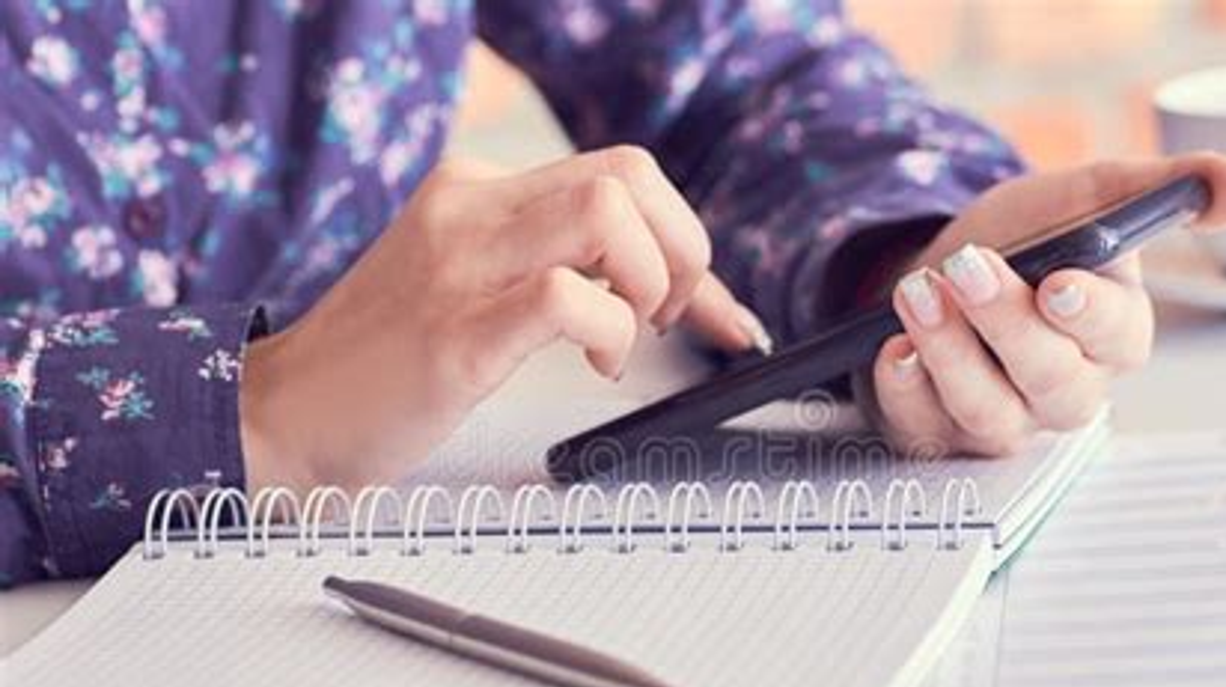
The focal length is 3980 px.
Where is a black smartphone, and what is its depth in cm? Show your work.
Position in the image: (864, 337)
Endpoints: (549, 468), (1203, 188)
Size in pixels = sqrt((1203 - 549)^2 + (468 - 188)^2) = 711 px
Physical size: about 16.4 cm
Distance = focal length * physical size / size in pixels = 3980 * 16.4 / 711 = 91.8 cm
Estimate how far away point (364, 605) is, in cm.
83.3
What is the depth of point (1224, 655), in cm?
80.8
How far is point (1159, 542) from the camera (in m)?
0.88
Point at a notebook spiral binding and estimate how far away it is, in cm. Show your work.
Position in the image: (560, 510)
Endpoints: (144, 527), (977, 510)
Size in pixels = sqrt((977 - 144)^2 + (527 - 510)^2) = 833 px
Physical size: about 18.6 cm
Distance = focal length * physical size / size in pixels = 3980 * 18.6 / 833 = 88.9 cm
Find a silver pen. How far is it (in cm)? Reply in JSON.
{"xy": [501, 643], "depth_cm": 80.4}
